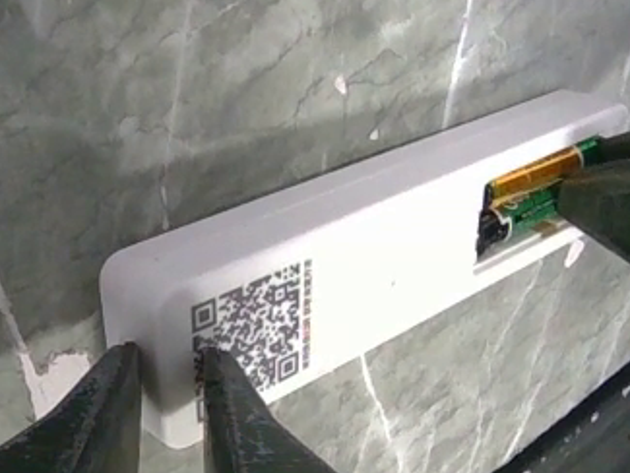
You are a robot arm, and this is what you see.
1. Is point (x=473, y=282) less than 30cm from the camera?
yes
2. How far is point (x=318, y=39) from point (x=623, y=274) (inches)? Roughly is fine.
Best guess: 7in.
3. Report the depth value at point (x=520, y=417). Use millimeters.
Its depth is about 294mm.
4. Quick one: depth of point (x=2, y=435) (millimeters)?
Roughly 156mm from the viewpoint.
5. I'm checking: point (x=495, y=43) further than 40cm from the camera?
no
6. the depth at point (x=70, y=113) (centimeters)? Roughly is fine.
Roughly 14cm from the viewpoint.
